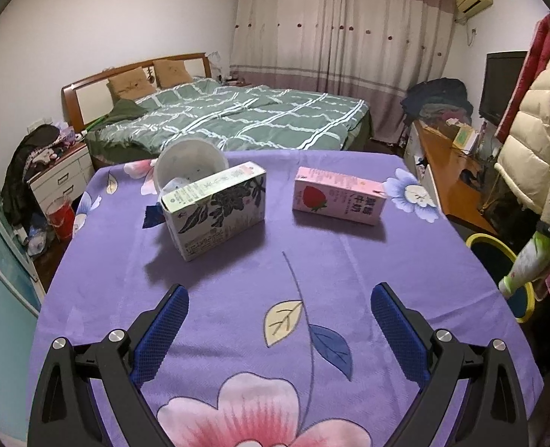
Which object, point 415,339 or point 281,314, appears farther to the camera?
point 281,314

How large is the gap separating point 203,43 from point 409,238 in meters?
3.27

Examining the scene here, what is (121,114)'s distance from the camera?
1.35 meters

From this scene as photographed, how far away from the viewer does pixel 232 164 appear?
383 millimetres

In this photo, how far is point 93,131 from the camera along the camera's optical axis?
1.25m

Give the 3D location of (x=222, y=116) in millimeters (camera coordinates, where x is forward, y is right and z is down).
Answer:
(1220, -302, -621)

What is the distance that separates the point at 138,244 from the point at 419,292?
13.44 inches

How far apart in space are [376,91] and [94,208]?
2.97 m

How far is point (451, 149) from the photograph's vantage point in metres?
1.19

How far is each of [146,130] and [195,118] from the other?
29.6 cm

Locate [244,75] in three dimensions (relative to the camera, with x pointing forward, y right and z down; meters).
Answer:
(2.879, -0.456, -2.173)

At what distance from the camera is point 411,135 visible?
1.69m

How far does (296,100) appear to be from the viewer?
5.424 ft

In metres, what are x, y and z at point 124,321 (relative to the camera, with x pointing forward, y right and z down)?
(0.177, -0.148, 0.096)

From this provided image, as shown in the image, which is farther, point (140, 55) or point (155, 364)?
point (140, 55)

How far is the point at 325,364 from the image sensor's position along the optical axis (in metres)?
0.16

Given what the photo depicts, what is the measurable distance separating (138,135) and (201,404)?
4.345 ft

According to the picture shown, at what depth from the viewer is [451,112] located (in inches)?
58.74

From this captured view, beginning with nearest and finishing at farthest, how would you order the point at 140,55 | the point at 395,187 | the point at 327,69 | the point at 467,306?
the point at 467,306 → the point at 395,187 → the point at 140,55 → the point at 327,69

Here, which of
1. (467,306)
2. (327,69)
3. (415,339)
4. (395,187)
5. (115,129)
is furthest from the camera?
(327,69)

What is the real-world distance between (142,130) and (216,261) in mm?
1232

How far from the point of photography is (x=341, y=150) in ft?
3.36
